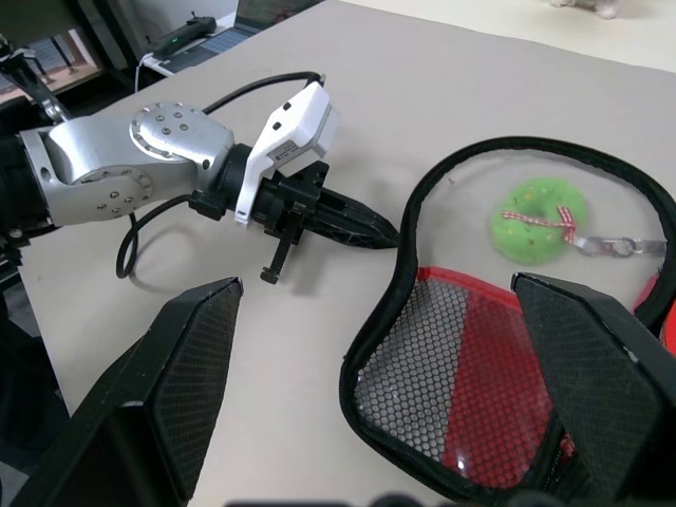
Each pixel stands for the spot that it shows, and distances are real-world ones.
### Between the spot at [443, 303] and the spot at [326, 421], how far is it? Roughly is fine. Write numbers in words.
ten centimetres

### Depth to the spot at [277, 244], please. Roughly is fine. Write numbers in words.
thirty-three centimetres

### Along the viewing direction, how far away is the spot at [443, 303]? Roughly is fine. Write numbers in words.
twenty-seven centimetres

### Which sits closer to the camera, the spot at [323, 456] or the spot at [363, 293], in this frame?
the spot at [323, 456]

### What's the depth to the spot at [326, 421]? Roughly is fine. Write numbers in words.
twenty-four centimetres

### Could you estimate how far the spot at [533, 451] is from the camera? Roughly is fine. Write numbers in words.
twenty-one centimetres

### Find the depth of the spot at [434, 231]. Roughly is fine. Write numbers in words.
thirty-one centimetres

